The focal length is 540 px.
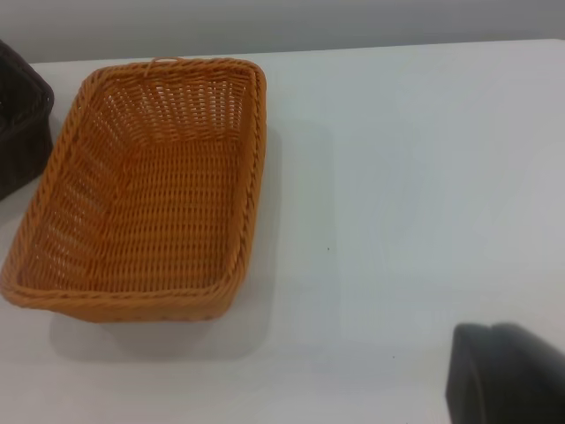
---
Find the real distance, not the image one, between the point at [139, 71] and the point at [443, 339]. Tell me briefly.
Looks like 15.2 inches.
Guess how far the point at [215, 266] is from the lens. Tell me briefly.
Close to 19.7 inches.
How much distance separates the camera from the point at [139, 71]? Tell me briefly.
I'd estimate 21.6 inches.
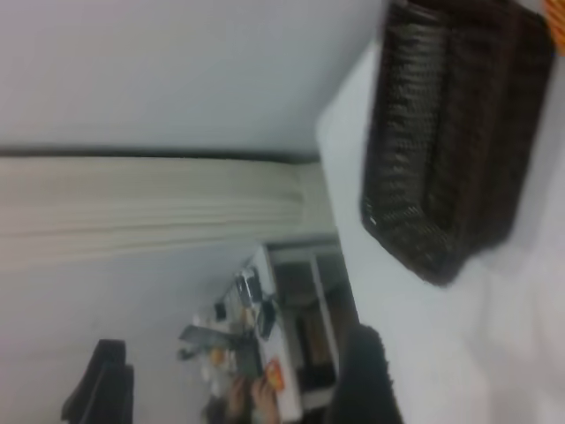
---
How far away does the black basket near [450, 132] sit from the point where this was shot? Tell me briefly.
I'd say 23.0 inches.
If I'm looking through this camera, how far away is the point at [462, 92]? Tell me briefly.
Estimated at 22.1 inches.
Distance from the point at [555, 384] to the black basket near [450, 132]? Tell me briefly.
Around 10.6 inches.
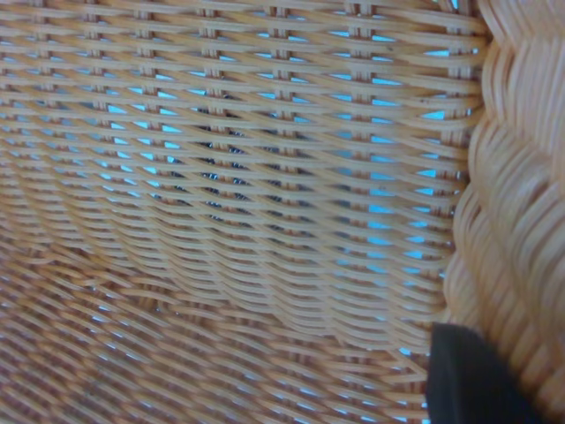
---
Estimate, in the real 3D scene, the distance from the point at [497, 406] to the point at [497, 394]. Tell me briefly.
0.2 inches or so.
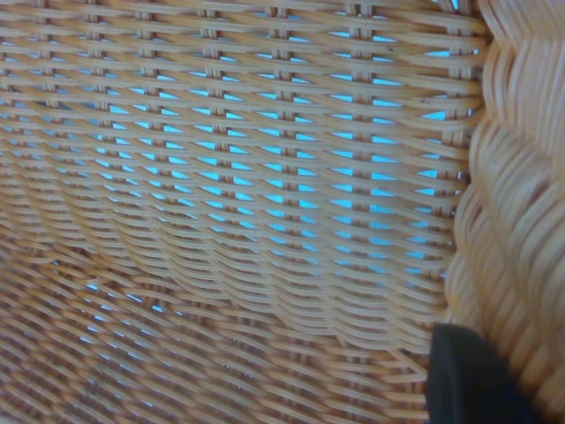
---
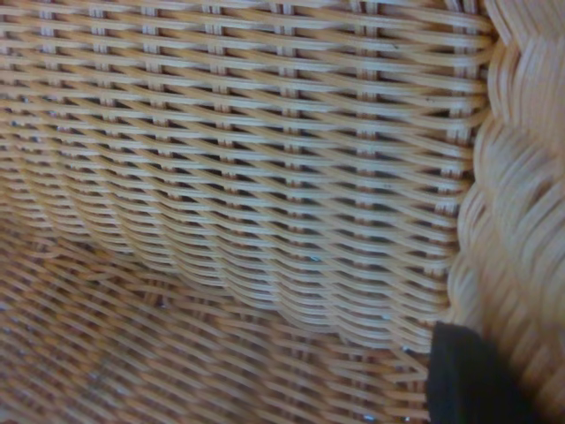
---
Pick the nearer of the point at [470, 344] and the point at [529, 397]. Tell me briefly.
The point at [529, 397], by the look of it.
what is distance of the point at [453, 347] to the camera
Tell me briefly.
The camera is 4.2 inches from the point at [453, 347].
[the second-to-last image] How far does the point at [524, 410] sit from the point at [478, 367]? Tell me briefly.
roughly 0.6 inches
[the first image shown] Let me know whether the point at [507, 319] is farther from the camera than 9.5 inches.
Yes.
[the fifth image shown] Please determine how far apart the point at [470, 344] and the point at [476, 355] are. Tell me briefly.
0.2 inches or so.
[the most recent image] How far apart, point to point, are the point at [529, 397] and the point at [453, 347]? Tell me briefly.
About 0.8 inches apart.
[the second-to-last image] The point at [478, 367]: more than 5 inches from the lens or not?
No.
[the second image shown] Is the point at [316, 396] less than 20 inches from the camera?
No.
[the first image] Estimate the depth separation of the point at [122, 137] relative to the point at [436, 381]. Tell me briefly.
The point at [122, 137] is farther by 6.4 inches.
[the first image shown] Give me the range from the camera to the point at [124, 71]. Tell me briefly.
I'd estimate 21.6 inches.
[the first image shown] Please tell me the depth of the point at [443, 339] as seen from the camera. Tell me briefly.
Maybe 17.3 inches.
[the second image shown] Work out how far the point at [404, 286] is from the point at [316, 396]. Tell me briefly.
I get 34.2 inches.
